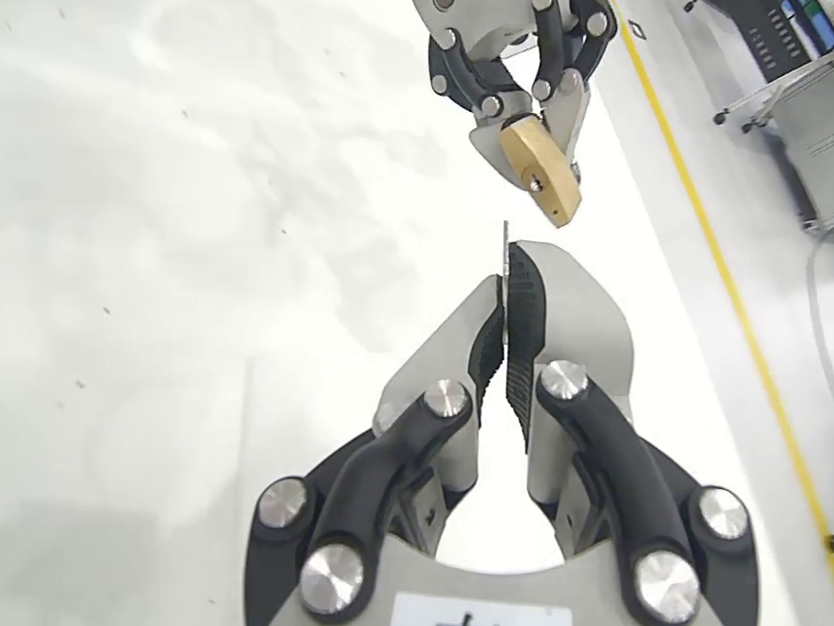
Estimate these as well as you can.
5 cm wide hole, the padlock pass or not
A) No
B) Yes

B)

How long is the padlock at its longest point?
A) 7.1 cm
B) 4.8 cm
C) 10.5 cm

B)

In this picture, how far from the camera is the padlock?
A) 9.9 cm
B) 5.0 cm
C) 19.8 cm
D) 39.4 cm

C)

